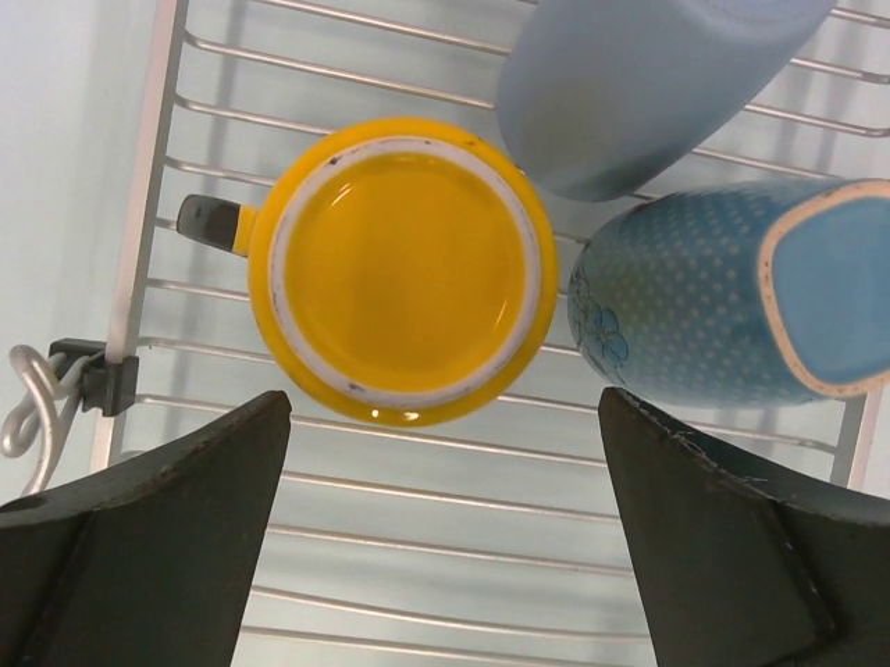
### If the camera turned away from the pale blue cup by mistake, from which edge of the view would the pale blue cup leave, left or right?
Right.

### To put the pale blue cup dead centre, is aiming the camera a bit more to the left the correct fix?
No.

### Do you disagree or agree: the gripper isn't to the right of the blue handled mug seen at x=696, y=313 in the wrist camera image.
Agree.

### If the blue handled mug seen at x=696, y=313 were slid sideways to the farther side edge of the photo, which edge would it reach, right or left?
Left.

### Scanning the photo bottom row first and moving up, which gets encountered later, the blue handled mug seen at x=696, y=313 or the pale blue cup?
The pale blue cup.

